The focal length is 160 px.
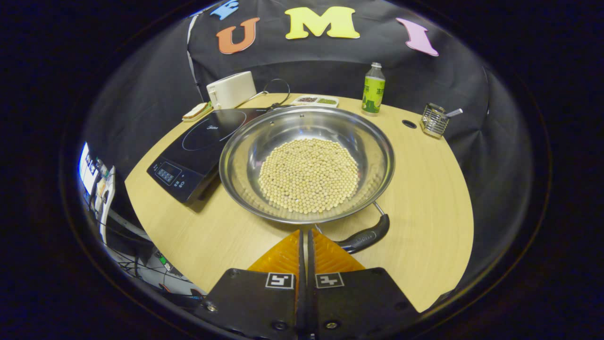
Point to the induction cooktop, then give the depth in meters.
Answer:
(198, 146), 0.288 meters

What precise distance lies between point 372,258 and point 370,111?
460mm

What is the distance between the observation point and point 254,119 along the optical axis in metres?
0.28

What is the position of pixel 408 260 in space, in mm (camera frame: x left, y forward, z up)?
(-158, 149, -148)

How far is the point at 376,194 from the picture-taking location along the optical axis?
16.1cm

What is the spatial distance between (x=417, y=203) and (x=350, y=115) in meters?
0.23

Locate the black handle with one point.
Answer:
[363,236]

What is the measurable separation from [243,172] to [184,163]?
150 mm

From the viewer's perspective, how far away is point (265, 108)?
0.40 meters

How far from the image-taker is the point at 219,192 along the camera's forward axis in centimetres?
26.2

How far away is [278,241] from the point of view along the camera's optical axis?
7.89 inches

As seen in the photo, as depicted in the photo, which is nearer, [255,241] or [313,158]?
[255,241]

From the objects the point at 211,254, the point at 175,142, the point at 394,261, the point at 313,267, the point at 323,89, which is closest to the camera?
the point at 313,267

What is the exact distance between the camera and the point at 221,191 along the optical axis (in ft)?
0.86

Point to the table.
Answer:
[424, 189]

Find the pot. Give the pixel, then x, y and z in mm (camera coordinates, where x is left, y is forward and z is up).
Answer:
(306, 163), at (-7, 275, 22)

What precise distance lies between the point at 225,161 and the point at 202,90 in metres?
1.03

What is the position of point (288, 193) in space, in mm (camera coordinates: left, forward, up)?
(24, 239, -36)

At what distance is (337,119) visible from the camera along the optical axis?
0.29m

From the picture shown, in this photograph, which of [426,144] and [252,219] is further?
[426,144]

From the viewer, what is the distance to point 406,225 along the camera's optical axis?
7.53 inches
